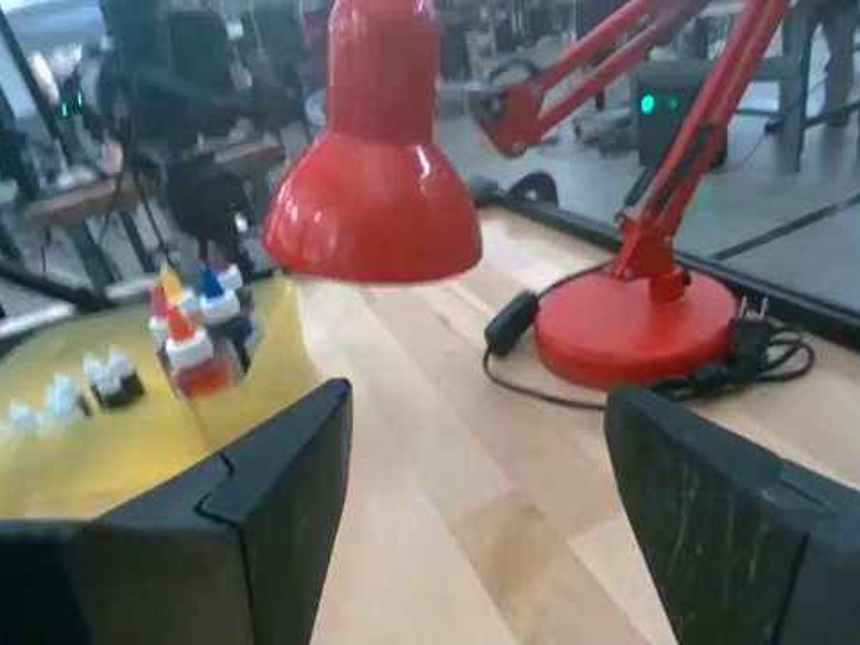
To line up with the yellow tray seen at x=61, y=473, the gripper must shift left.
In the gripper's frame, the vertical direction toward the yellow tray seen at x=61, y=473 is down.
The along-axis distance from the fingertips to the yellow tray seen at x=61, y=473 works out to 10.0 in.
